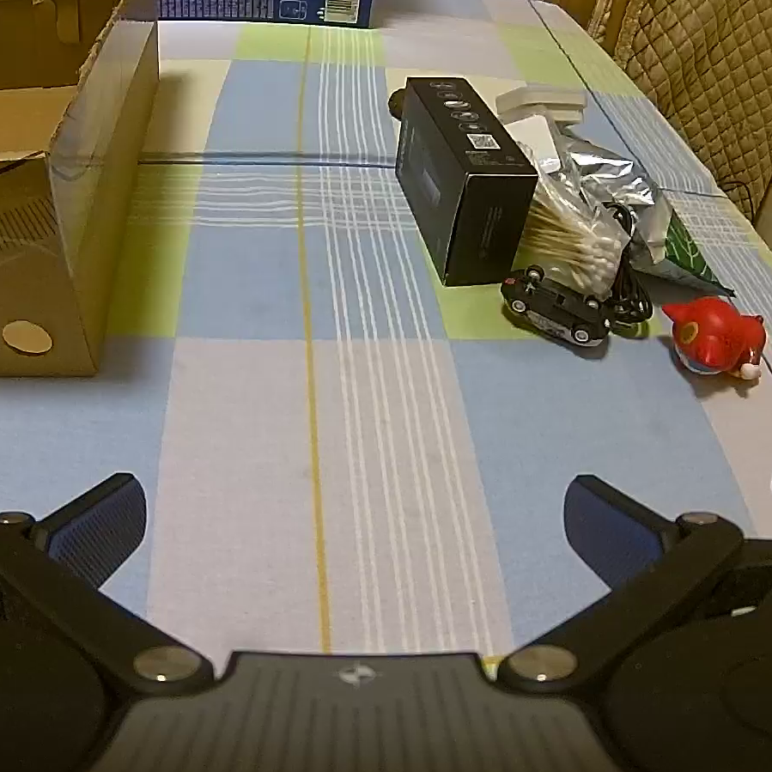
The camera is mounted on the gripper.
- If a short strip of tape had to go all the way around its width, which is it more likely to reach around, the black box at <466, 181> or the toy car?
- the toy car
- Would it be wrong to call the toy car the smaller one compared with the black box at <466, 181>?
- no
- Compared with the toy car, which side edge of the frame is the figurine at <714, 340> farther from, right or left?
- left
- To push the toy car toward the figurine, which side of the toy car does my hand go on, right or left, from the camera's view?
- left
